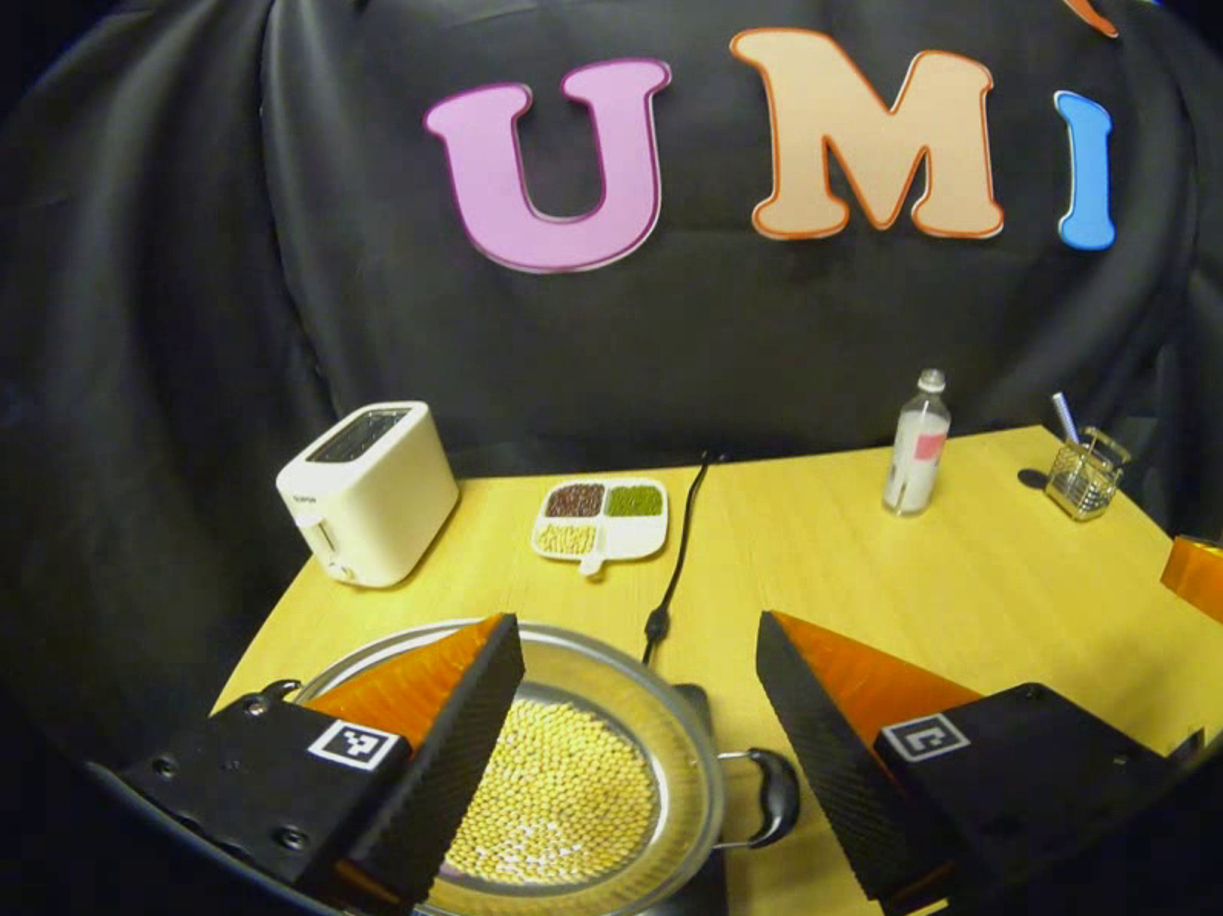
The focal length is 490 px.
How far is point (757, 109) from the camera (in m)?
0.47
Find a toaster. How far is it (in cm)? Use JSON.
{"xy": [367, 490], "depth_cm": 43.6}
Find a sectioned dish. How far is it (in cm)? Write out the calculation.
Location: (600, 520)
Edge pixels: (532, 529), (665, 524)
Span in pixels = √((665 − 532)² + (529 − 524)²) = 133 px
True span ≈ 15.6 cm
Distance = focal length × true span / span in pixels = 490 × 15.6 / 133 = 57.5 cm
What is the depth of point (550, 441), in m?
0.71
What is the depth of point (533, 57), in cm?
45.2
